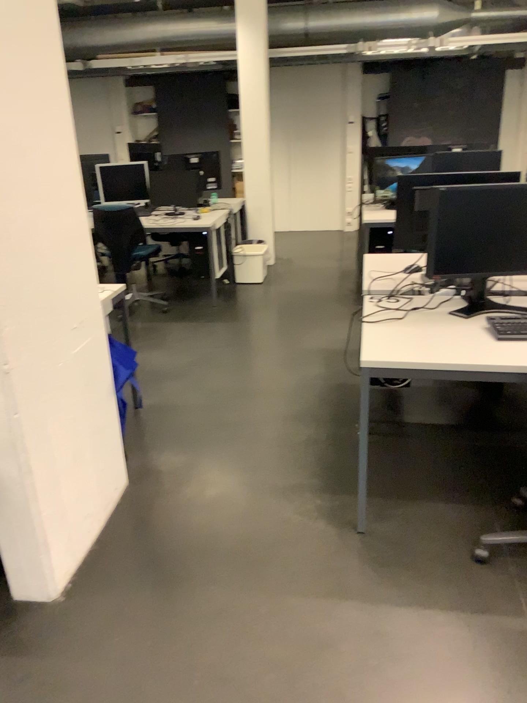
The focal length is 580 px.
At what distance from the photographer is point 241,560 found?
2.15 meters

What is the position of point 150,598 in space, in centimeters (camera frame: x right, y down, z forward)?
(-38, 87, 199)

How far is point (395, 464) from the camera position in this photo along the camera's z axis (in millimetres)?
2689

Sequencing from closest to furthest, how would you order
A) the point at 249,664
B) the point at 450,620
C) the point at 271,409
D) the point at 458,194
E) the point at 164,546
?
the point at 249,664
the point at 450,620
the point at 164,546
the point at 458,194
the point at 271,409

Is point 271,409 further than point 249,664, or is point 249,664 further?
point 271,409

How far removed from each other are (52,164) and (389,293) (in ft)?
5.18

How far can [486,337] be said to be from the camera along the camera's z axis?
2.16 meters

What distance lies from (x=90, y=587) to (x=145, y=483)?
0.63 metres

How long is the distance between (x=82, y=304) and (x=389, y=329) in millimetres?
1172

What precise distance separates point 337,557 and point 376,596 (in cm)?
22

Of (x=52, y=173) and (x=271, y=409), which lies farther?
(x=271, y=409)

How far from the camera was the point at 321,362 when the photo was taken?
3834 mm

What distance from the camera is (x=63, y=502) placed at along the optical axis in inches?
79.9

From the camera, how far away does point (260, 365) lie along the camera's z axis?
12.6 feet

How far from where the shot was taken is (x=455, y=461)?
2.70 m

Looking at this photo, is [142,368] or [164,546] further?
[142,368]

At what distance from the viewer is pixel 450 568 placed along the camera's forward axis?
81.3 inches

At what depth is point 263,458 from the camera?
9.20 ft

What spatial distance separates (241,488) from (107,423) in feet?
2.14

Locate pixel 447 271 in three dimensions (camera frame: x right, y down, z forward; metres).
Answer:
(0.76, -0.30, 2.39)

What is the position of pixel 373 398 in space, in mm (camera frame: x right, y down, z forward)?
(629, 308, 3299)

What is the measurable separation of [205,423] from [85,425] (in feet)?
3.35

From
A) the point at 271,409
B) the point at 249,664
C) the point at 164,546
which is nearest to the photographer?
the point at 249,664
